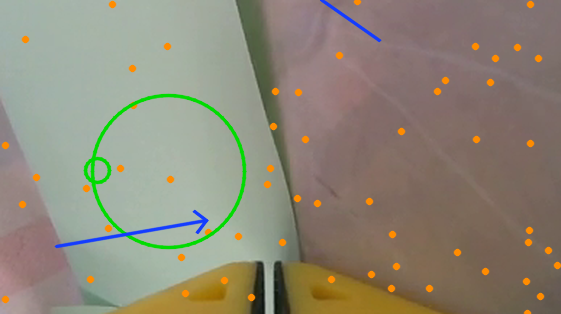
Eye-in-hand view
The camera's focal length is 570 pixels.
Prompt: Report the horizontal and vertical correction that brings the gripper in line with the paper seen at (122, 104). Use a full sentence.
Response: Lining the jaws up with the paper seen at (122, 104) requires a translation of 30 millimeters to the left and 16 millimeters up.

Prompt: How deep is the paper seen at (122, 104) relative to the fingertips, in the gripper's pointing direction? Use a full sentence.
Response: Measured along the approach axis, the fingertips are short of the paper seen at (122, 104) by 34 millimeters.

